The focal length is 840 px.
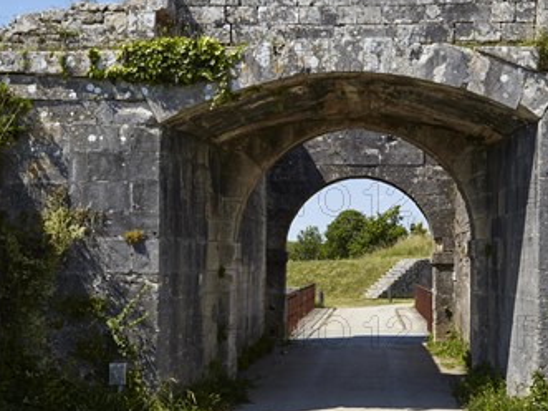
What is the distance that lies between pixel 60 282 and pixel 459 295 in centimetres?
970

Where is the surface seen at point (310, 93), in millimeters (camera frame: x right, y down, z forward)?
(413, -1252, 9507)

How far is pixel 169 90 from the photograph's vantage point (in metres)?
8.71

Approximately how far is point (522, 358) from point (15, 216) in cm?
541

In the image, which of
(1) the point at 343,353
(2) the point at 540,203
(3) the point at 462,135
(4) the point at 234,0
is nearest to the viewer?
(2) the point at 540,203

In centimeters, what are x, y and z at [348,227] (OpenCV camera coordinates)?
(443, 132, 4977)

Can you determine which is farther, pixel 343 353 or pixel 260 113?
pixel 343 353

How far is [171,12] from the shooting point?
9374 millimetres

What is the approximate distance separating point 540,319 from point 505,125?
2418 millimetres

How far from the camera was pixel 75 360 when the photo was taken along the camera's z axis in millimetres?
8588

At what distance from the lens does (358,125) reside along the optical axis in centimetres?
1235

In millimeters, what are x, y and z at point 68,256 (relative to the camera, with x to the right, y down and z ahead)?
(-2067, 516, 8708)

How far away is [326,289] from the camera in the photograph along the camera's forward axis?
37.2 m

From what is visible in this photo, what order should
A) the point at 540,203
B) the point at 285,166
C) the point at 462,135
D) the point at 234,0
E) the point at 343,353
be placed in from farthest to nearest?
the point at 285,166 → the point at 343,353 → the point at 462,135 → the point at 234,0 → the point at 540,203

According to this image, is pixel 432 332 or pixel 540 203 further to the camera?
pixel 432 332

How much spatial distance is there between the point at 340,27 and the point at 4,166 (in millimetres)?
3980

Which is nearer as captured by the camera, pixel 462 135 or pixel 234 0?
pixel 234 0

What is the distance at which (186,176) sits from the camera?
982cm

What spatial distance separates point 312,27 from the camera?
9.76 meters

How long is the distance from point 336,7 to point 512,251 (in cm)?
346

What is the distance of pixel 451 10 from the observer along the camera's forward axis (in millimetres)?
9499

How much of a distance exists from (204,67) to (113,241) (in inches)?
78.4

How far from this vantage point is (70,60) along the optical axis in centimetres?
879
